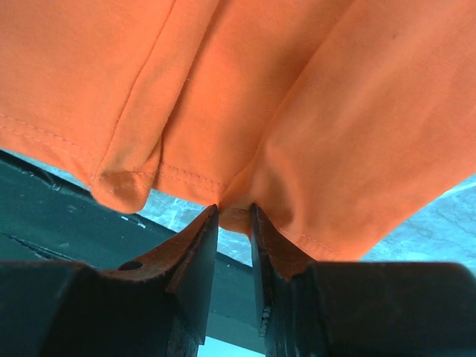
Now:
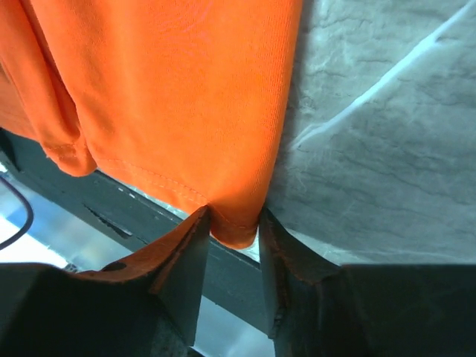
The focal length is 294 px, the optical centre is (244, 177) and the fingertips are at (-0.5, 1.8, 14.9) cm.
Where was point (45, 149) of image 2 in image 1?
[97, 178]
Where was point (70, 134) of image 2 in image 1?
[145, 160]
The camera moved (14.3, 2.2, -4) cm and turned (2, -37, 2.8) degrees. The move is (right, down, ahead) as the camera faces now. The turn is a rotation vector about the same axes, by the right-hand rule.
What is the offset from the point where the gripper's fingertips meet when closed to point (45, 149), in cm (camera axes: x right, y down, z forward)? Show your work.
In image 1: (97, 178)
Lens distortion: small
With the camera's turn undone = (97, 178) rotated by (-2, 37, -2.8) degrees = (299, 190)
Shift in x = 299 - 45 = 254 px
Pixels from centre = 299 - 244 = 55 px
Depth = (focal length * move right - pixels from centre * move ahead) / shift = (294 * 14.3 - 55 * (-4)) / 254 = (4204.2 - (-220)) / 254 = 4424.2 / 254 = 17.4 cm
Right of the camera = (x - centre x) * depth / focal length = (45 - 244) * 17.4 / 294 = -11.8 cm
Down from the camera = (y - centre y) * depth / focal length = (149 - 177) * 17.4 / 294 = -1.7 cm
Offset = (right, down, depth) - fingertips = (-11.8, -1.7, 17.4) - (-0.5, 1.8, 14.9) = (-11.3, -3.5, 2.5) cm
Would the fingertips close on that exact spot? no
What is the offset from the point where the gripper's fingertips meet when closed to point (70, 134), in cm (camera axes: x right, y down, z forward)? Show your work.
In image 1: (145, 160)
Lens distortion: small
With the camera's turn undone = (145, 160) rotated by (-2, 37, -2.8) degrees = (341, 171)
Shift in x = 341 - 70 = 271 px
Pixels from centre = 341 - 244 = 97 px
Depth = (focal length * move right - pixels from centre * move ahead) / shift = (294 * 14.3 - 97 * (-4)) / 271 = (4204.2 - (-388)) / 271 = 4592.2 / 271 = 16.9 cm
Right of the camera = (x - centre x) * depth / focal length = (70 - 244) * 16.9 / 294 = -10.0 cm
Down from the camera = (y - centre y) * depth / focal length = (134 - 177) * 16.9 / 294 = -2.5 cm
Offset = (right, down, depth) - fingertips = (-10.0, -2.5, 16.9) - (-0.5, 1.8, 14.9) = (-9.5, -4.3, 2.0) cm
Would the fingertips close on that exact spot? no
